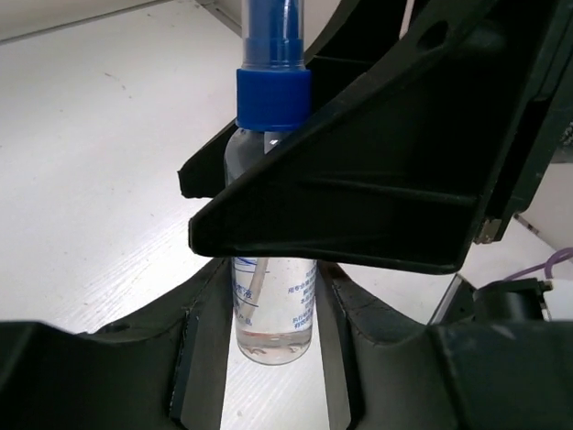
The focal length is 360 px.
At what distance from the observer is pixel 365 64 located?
0.424ft

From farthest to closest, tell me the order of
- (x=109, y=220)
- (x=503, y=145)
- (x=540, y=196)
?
(x=540, y=196)
(x=109, y=220)
(x=503, y=145)

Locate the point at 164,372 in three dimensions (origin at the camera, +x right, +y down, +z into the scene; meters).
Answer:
(-0.022, 0.028, 0.064)

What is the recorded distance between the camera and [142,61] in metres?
0.573

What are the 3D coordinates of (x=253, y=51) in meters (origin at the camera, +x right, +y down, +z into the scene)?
(-0.009, -0.045, 0.100)

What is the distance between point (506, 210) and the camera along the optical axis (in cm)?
10.8

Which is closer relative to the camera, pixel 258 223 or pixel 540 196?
pixel 258 223

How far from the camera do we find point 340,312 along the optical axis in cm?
8.5

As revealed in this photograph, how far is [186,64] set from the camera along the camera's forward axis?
1.961 ft

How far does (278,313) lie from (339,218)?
1.63 inches

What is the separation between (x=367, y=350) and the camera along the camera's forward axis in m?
0.053

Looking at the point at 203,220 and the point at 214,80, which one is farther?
the point at 214,80

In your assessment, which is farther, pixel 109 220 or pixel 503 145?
pixel 109 220

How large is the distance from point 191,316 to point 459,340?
6.4 cm

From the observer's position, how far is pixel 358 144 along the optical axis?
9.5 centimetres

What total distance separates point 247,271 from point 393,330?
2.36 inches

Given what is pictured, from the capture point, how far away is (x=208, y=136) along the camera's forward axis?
530 mm

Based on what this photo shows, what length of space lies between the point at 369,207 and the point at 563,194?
623mm

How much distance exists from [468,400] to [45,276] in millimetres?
432

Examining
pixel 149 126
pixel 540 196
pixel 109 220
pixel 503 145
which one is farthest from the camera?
pixel 540 196

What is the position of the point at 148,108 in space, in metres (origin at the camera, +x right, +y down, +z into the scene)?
(-0.202, -0.155, 0.524)

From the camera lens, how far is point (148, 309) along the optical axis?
0.087m

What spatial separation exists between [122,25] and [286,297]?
2.153 ft
